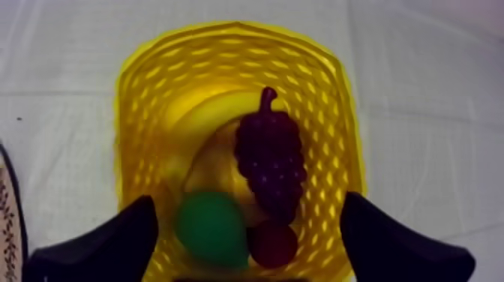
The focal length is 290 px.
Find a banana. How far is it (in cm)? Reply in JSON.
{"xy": [228, 106], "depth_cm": 26.8}
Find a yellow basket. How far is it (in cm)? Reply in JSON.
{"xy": [207, 60], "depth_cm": 23.0}
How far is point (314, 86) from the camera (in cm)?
24.2
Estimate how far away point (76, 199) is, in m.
0.25
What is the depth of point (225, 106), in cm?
26.7
